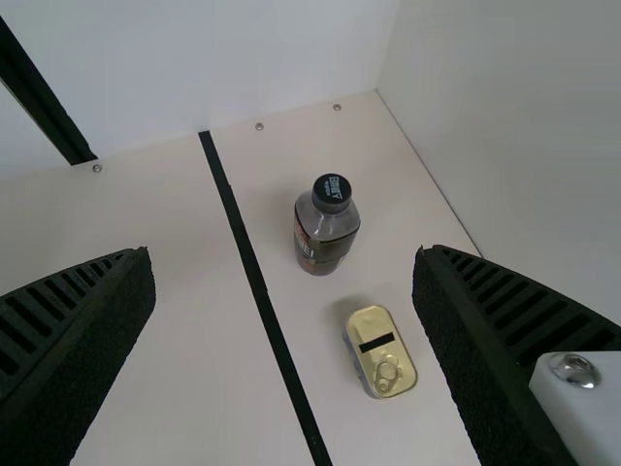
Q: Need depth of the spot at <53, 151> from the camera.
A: approximately 54.0 cm
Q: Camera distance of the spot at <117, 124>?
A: approximately 54.4 cm
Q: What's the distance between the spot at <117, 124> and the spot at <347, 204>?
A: approximately 37.4 cm
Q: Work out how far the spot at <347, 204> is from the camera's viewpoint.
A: approximately 38.8 cm
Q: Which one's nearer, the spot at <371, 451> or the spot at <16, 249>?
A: the spot at <371, 451>
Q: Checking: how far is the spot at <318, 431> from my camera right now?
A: approximately 42.8 cm
